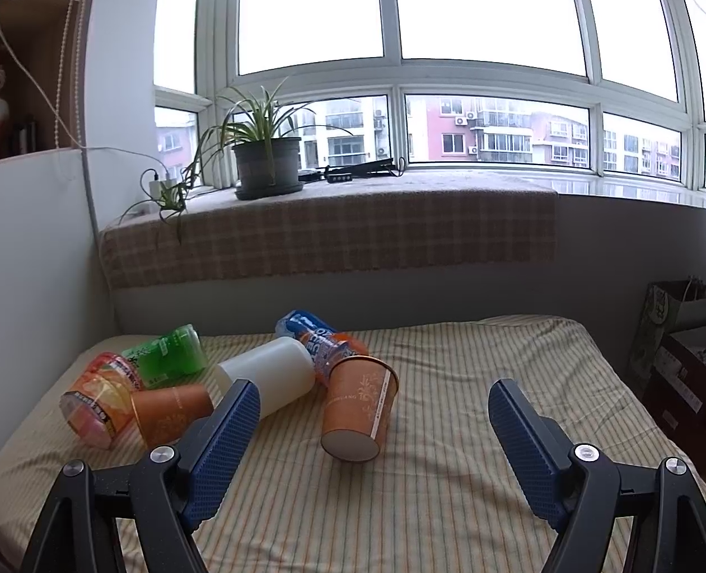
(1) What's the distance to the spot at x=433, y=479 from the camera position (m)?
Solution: 0.245 m
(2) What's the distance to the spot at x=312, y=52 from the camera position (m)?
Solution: 1.047 m
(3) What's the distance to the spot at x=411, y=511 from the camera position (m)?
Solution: 0.219 m
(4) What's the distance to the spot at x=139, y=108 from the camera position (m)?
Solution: 0.657 m
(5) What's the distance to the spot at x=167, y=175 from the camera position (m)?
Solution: 0.750 m
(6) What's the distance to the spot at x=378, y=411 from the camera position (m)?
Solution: 0.273 m
